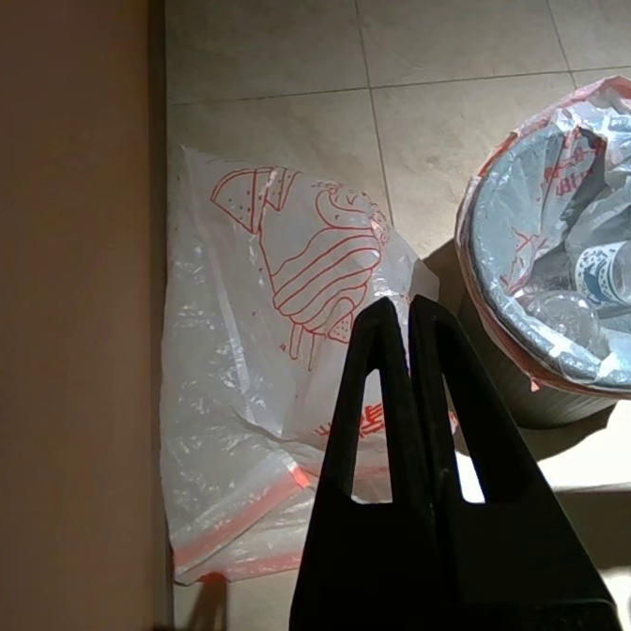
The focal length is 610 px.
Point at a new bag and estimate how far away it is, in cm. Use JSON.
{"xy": [274, 311], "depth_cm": 64.6}
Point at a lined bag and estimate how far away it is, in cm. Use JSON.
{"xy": [514, 207], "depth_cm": 53.0}
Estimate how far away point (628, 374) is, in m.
0.448
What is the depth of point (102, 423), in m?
0.449
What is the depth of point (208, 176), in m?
0.706
